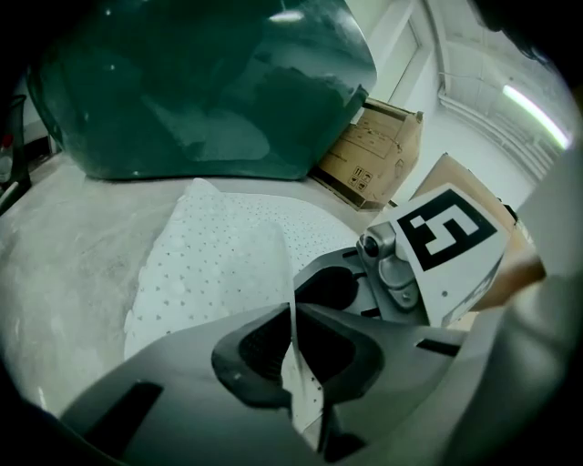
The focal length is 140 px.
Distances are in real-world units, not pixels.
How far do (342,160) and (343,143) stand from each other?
0.09m

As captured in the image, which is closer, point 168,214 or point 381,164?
point 168,214

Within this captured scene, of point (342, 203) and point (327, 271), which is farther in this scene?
point (342, 203)

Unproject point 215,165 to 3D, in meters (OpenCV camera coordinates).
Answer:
(-0.177, -0.164, 0.283)

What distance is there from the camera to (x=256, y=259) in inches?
6.82

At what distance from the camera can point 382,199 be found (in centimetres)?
84.1

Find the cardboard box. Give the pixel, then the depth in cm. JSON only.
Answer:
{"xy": [375, 150], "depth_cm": 51.2}

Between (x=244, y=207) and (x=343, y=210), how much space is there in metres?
0.43

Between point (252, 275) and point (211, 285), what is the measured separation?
0.05 m

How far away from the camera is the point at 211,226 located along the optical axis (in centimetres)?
17.8

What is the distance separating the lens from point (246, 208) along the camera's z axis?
0.25 m

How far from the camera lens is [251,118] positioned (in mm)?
239

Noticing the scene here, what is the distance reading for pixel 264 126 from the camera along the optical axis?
0.27m

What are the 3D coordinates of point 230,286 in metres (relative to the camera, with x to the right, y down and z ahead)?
(-0.067, 0.058, 0.141)

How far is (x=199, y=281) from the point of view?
0.13 meters

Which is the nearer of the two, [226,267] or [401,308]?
[401,308]

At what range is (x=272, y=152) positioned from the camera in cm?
35.3

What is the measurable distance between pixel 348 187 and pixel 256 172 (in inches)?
18.91
